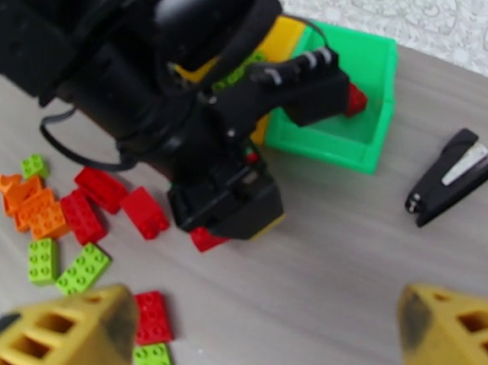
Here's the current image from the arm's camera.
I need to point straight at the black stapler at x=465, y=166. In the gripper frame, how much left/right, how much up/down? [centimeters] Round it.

Move the gripper 22 centimeters to the right and 11 centimeters down.

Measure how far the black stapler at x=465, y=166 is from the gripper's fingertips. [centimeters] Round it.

It measures 35 centimeters.

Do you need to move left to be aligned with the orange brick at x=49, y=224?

Yes

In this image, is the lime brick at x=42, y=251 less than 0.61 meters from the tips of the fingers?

Yes

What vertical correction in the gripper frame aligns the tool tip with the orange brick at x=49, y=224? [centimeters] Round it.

The up/down move of the end effector in its own frame that lines it up with the orange brick at x=49, y=224 is 15 centimeters down.

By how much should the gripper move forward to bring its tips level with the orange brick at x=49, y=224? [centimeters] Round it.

18 centimeters along the approach axis.

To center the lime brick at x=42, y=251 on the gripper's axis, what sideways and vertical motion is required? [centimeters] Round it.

Aligning the claw with the lime brick at x=42, y=251 in the gripper frame takes 24 centimeters to the left and 16 centimeters down.

